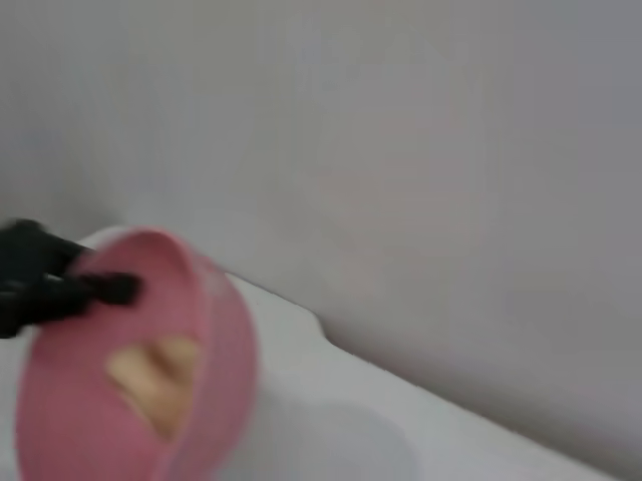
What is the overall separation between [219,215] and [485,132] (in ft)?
1.048

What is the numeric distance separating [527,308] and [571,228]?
7.3cm

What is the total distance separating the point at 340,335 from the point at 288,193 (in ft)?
0.476

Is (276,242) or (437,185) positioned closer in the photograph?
(437,185)

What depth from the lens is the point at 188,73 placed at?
52.2 cm

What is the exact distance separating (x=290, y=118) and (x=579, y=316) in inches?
9.71

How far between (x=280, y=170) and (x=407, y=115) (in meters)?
0.147

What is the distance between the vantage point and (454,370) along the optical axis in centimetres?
48.4

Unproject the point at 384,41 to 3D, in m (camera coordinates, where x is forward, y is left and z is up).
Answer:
(0.375, -0.035, 0.123)

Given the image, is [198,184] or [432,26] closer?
[432,26]

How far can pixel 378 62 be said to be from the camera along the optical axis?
0.385 meters

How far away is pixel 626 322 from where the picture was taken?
0.362 meters

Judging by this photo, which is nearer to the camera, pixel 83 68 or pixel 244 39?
pixel 244 39

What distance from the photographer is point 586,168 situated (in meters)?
0.331

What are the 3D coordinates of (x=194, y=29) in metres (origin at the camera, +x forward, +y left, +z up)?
(0.488, 0.107, 0.170)

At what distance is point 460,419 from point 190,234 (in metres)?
0.355

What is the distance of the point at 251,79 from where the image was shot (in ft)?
1.545

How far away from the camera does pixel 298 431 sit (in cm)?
46.1

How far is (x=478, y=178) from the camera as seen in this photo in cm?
37.8

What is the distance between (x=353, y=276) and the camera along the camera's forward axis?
0.509 metres

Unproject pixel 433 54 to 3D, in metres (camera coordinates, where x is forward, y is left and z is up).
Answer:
(0.356, -0.062, 0.110)
